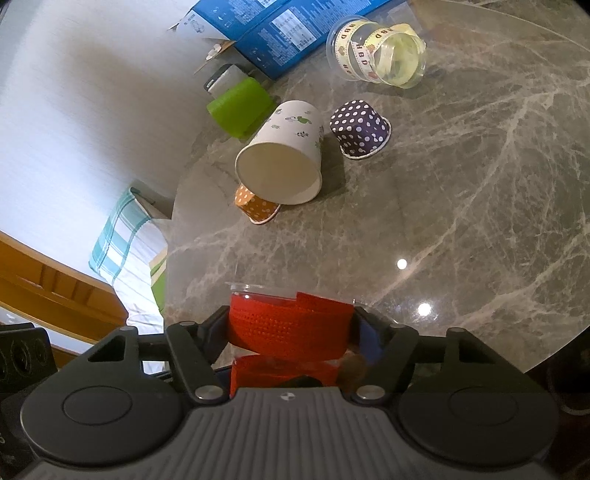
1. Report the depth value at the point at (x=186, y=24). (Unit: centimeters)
around 31.5 cm
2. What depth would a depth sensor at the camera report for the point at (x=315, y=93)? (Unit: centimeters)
around 31.3 cm
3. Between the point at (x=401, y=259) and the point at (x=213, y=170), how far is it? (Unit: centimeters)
around 35.9 cm
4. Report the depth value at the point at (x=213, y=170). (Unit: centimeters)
around 42.8 cm
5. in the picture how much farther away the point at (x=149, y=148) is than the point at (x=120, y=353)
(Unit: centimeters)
around 64.6 cm
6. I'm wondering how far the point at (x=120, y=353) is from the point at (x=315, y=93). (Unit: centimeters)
around 34.5 cm
